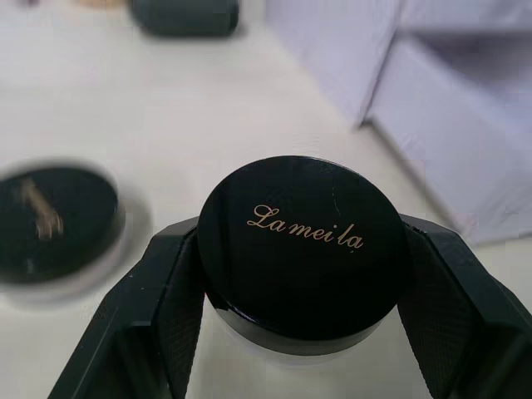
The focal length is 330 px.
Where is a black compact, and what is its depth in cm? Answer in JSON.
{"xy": [300, 253], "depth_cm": 7.5}
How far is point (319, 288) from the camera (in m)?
0.070
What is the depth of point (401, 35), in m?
0.172
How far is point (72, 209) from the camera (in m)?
0.123
